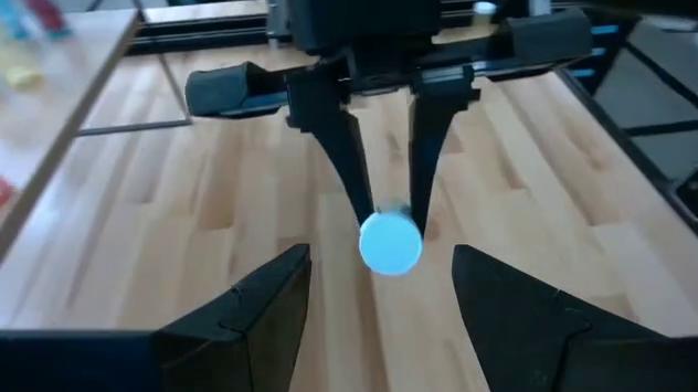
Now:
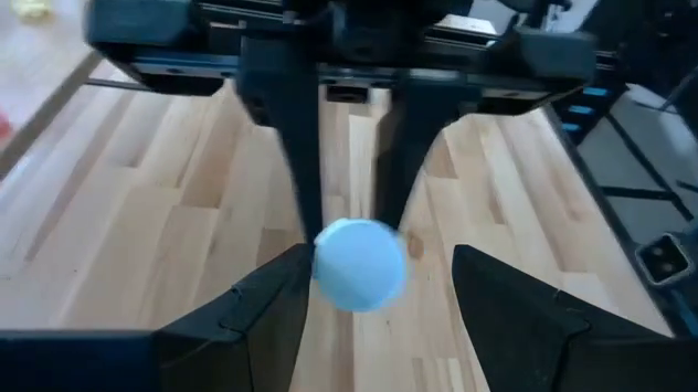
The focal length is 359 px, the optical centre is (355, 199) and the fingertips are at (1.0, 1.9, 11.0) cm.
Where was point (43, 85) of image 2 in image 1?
[38, 146]
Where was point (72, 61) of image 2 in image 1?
[61, 117]
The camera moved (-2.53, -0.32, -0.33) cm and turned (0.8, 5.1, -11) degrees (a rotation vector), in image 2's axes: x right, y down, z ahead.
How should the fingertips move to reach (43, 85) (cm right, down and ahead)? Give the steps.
Same point in image 1: (38, 146)
Lens distortion: small
With the camera's turn undone = (38, 146) rotated by (-0.8, -5.1, 11) degrees = (-5, 79)
Shift in x = -5 − 43 = -48 px
Pixels from centre = -5 − 355 = -360 px
Depth = (focal length × move right − pixels from centre × move ahead) ÷ shift = (359 × (-2.53) − (-360) × (-0.33)) ÷ (-48) = (-908.27 − 118.8) ÷ (-48) = -1027.07 ÷ (-48) = 21.4 cm
Right of the camera ≈ -18.9 cm
Down from the camera ≈ -6.9 cm
Offset = (right, down, depth) − fingertips = (-18.9, -6.9, 21.4) − (1.0, 1.9, 11.0) = (-19.9, -8.8, 10.4) cm
Would closing now pinch that exact spot? no
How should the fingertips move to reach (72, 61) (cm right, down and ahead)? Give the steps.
Same point in image 1: (61, 117)
Lens distortion: small
With the camera's turn undone = (61, 117) rotated by (-0.8, -5.1, 11) degrees = (28, 54)
Shift in x = 28 − 72 = -44 px
Pixels from centre = 28 − 355 = -327 px
Depth = (focal length × move right − pixels from centre × move ahead) ÷ shift = (359 × (-2.53) − (-327) × (-0.33)) ÷ (-44) = (-908.27 − 107.91) ÷ (-44) = -1016.18 ÷ (-44) = 23.1 cm
Right of the camera ≈ -18.5 cm
Down from the camera ≈ -9.1 cm
Offset = (right, down, depth) − fingertips = (-18.5, -9.1, 23.1) − (1.0, 1.9, 11.0) = (-19.5, -11.0, 12.1) cm
Would closing now pinch that exact spot? no
